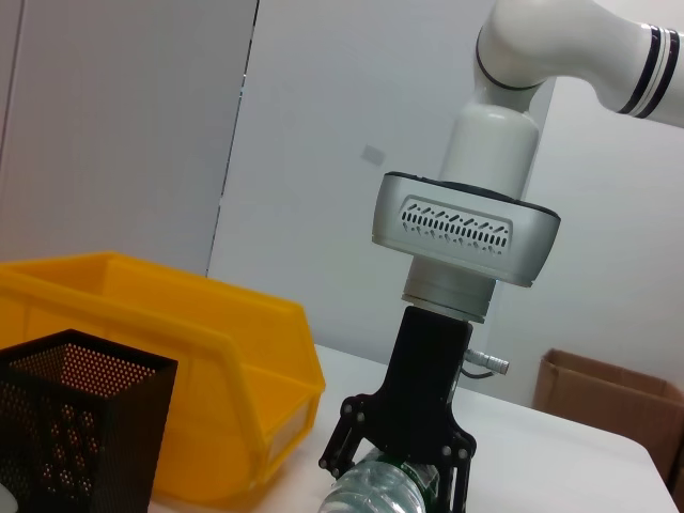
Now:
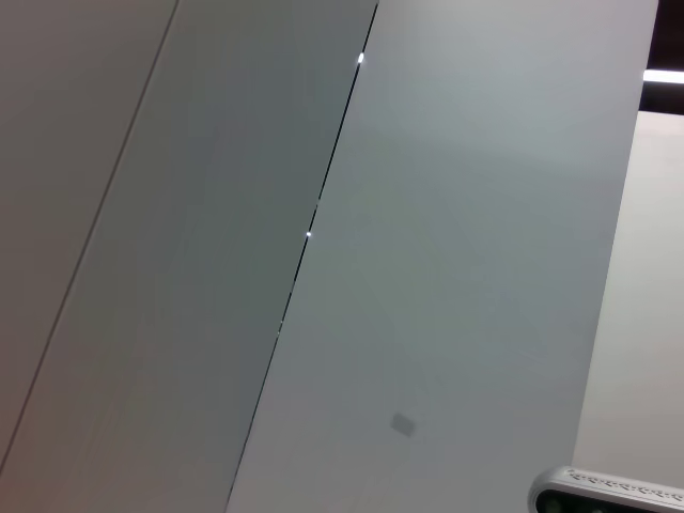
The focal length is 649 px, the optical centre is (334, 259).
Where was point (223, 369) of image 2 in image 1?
[193, 110]
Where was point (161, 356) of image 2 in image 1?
[129, 96]
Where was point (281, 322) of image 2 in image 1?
[247, 60]
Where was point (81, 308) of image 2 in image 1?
[37, 45]
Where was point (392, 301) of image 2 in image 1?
[360, 31]
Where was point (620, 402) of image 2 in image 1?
[586, 129]
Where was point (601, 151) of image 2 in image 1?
out of view
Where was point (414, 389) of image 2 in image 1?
[383, 121]
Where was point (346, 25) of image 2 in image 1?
out of view
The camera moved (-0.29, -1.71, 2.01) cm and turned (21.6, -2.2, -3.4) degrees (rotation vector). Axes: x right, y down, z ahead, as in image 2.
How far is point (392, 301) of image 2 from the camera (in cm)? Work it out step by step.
Match in image 1: (360, 31)
Lens distortion: small
Without the rotation = (360, 31) rotated by (-21.6, 2.2, 3.4) degrees = (389, 287)
Disparity in y = 287 - 301 = -14 px
Pixels from centre = 287 - 259 = 28 px
Depth = (focal length * move down - pixels from centre * move ahead) / disparity = (649 * (-1.71) - 28 * 2.01) / (-14) = (-1109.79 - 56.28) / (-14) = -1166.07 / (-14) = 83.3 cm
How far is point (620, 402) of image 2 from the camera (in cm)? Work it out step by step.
Match in image 1: (586, 129)
Lens distortion: small
Without the rotation = (586, 129) rotated by (-21.6, 2.2, 3.4) degrees = (616, 393)
Disparity in y = 393 - 402 = -9 px, too small to triangulate
Depth ~ 221.8 cm
